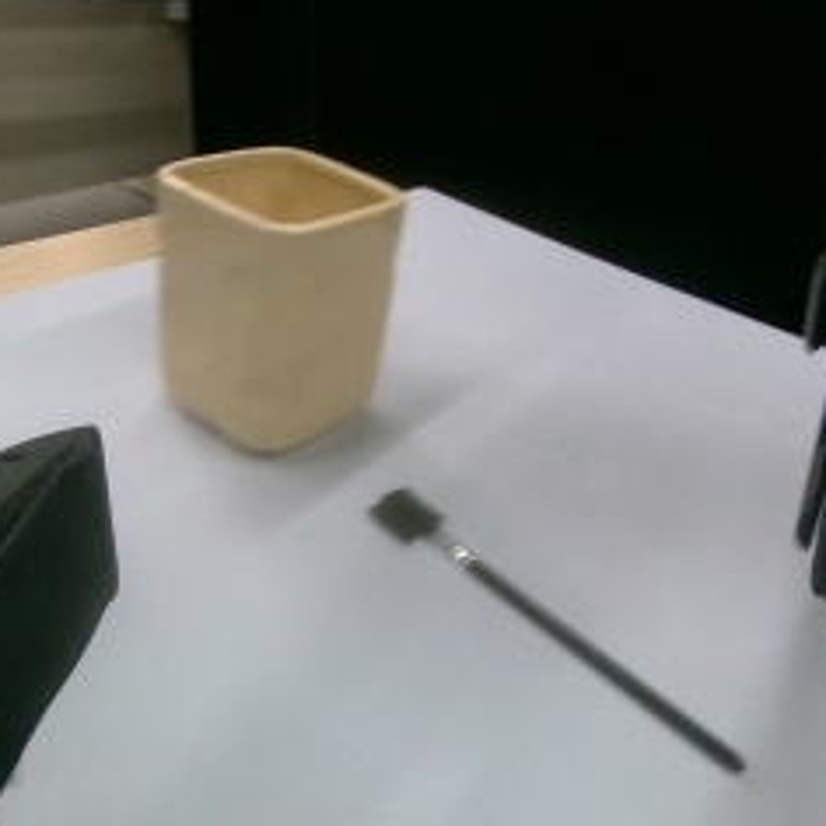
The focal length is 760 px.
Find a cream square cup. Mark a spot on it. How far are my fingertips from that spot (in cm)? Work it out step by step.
Where the fingertips would meet: at (450, 457), depth ~ 11.4 cm
Cream square cup: at (288, 285), depth ~ 28.5 cm
Ahead = object depth - fingertip depth = 28.5 - 11.4 = 17.1 cm
Right of the fingertips ~ -4.6 cm
Down from the fingertips ~ -5.3 cm
Total distance = sqrt(ahead**2 + right**2 + down**2) = sqrt(17.1**2 + (-4.6)**2 + (-5.3)**2) = 18.5 cm
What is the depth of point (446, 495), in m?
0.335
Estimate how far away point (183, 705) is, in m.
0.233
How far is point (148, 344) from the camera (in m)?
0.399
